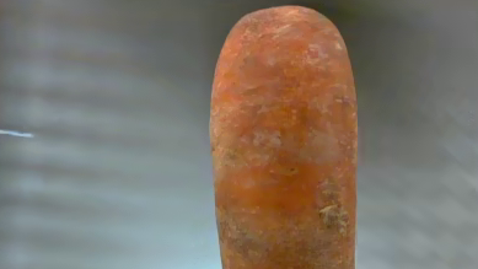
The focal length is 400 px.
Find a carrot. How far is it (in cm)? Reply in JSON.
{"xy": [283, 97], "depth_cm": 7.3}
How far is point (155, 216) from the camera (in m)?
0.195
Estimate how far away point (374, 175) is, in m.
0.205
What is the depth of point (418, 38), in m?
0.202
